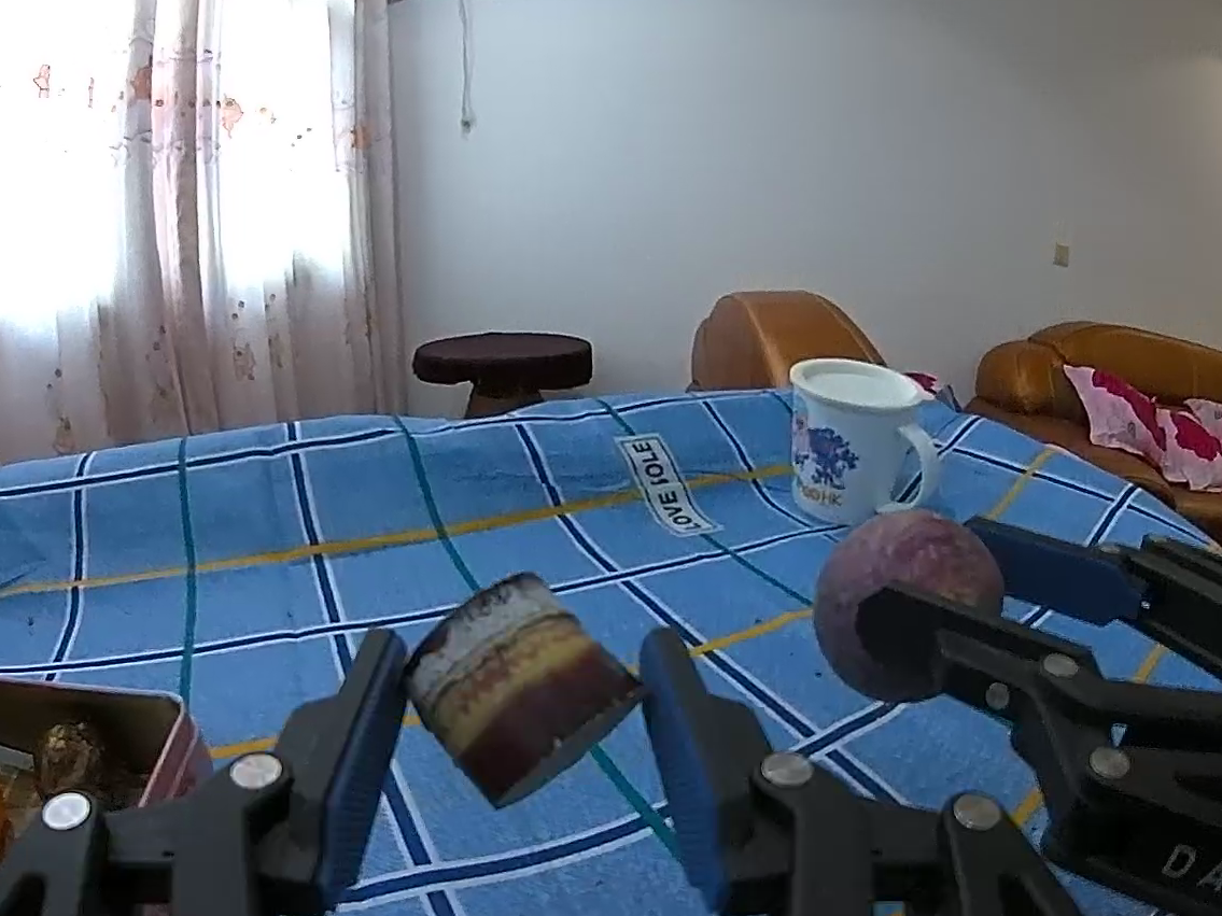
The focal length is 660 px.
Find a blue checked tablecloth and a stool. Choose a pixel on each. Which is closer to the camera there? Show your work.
Blue checked tablecloth: at (216, 560), depth ≈ 36.2 cm
Stool: at (502, 367), depth ≈ 205.9 cm
Compare the depths: 36.2 < 205.9
Answer: blue checked tablecloth
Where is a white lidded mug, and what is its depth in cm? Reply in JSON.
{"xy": [852, 444], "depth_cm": 39.0}
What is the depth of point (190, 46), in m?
1.163
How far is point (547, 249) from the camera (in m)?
2.442
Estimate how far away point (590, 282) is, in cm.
245.3
